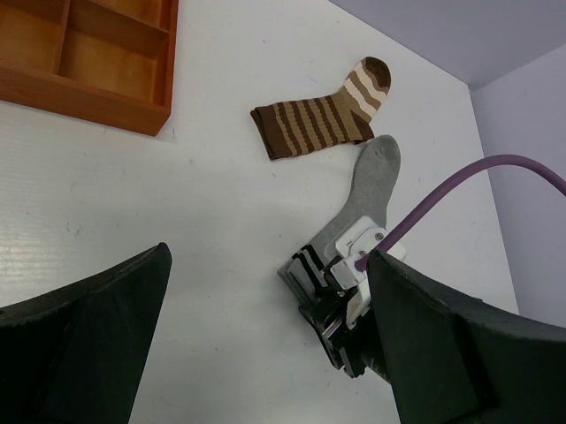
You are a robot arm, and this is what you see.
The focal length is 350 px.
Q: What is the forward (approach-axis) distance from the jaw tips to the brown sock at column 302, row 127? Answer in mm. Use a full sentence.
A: The remaining forward travel before the fingers are even with the brown sock at column 302, row 127 is 303 mm.
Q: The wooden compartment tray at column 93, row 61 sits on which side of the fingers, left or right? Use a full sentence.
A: In this image, the wooden compartment tray at column 93, row 61 sits on the gripper's left.
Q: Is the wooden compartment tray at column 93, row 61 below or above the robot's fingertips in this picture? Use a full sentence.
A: In the picture, the wooden compartment tray at column 93, row 61 is above the robot's fingertips.
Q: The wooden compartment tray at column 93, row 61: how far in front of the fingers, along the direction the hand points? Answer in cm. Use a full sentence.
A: Along the tool axis, the wooden compartment tray at column 93, row 61 sits beyond the tool tip by 23.6 cm.
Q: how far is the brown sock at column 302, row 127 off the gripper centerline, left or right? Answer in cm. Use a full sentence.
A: Seen from the wrist camera, the brown sock at column 302, row 127 is offset from the fingertips by 2.9 cm right.
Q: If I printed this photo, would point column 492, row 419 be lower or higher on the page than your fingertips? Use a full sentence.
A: In the photo, point column 492, row 419 appears lower than the fingertips.
